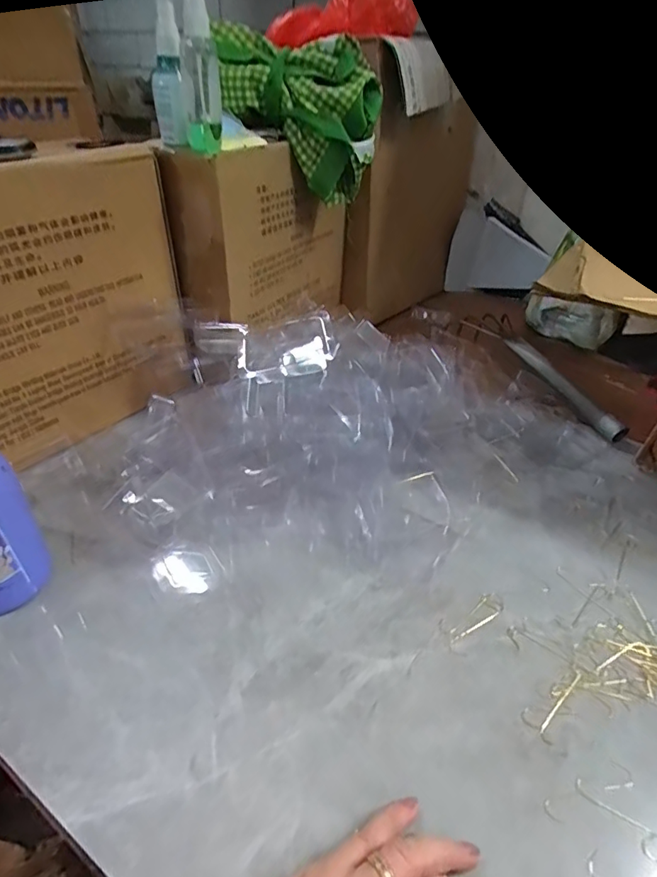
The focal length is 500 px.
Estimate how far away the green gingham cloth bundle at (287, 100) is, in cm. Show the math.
Edges: (334, 36), (333, 205)
Real span ≈ 19.6 cm
Apparent span = √((334 - 333)² + (205 - 36)²) = 169 px
Depth = focal length · real span / apparent span = 500 · 19.6 / 169 = 58.0 cm
